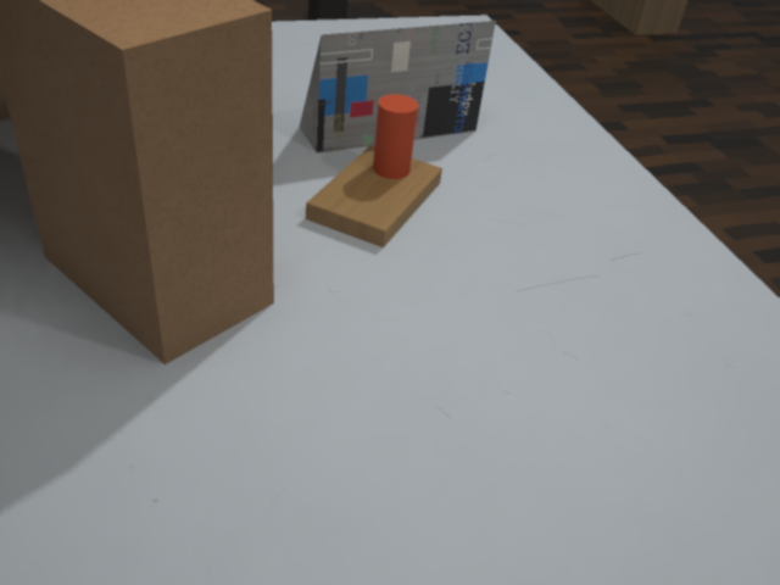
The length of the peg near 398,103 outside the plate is 4 centimeters.
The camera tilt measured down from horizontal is 40°.
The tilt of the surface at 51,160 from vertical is 0°.
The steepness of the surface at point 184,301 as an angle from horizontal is 90°.
